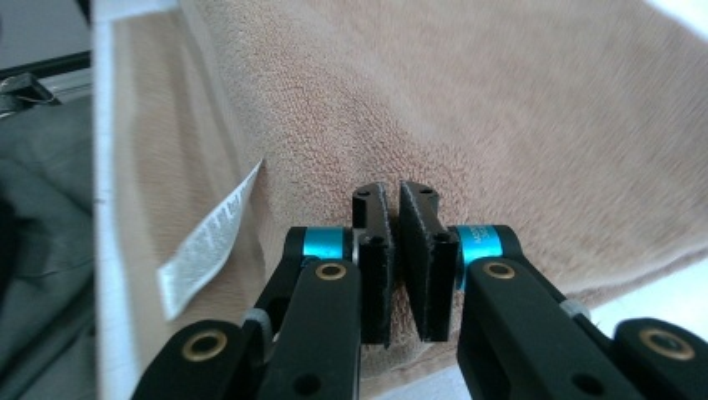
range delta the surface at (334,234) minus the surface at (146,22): -22.8 cm
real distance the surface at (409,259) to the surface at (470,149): 10.4 cm
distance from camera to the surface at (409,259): 9.6 cm
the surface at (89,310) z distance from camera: 28.3 cm
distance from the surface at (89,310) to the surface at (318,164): 24.9 cm
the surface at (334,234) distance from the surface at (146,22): 33.0 cm
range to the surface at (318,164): 16.4 cm
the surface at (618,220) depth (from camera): 17.0 cm
